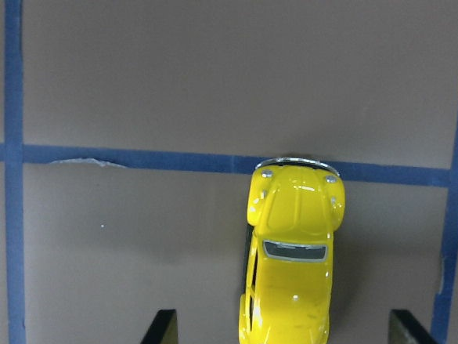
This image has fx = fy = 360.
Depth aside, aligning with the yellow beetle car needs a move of 0.5cm right and 2.0cm up.
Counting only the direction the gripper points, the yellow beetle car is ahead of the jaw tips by 1.1cm.
